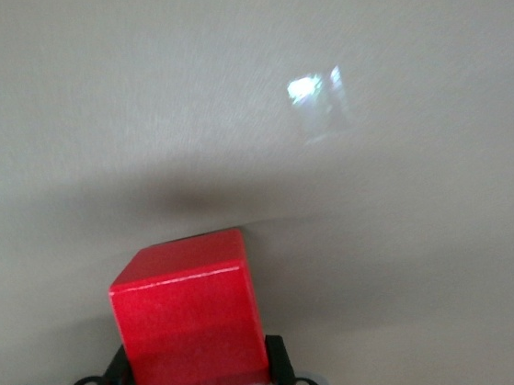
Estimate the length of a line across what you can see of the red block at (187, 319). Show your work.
Physical span ≈ 4.9 cm
Endpoints: (120, 334), (255, 304)
Span in pixels = √((255 − 120)² + (334 − 304)²) = 138 px
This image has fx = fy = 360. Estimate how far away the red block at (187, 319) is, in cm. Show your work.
Distance from the camera = focal length × physical span / span in pixels = 360 × 4.9 / 138 = 12.8 cm
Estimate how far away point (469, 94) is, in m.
0.165
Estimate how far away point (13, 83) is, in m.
0.160
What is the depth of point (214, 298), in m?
0.124
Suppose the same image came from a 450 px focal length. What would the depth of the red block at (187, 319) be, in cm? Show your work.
Distance from the camera = focal length × physical span / span in pixels = 450 × 4.9 / 138 = 16.0 cm
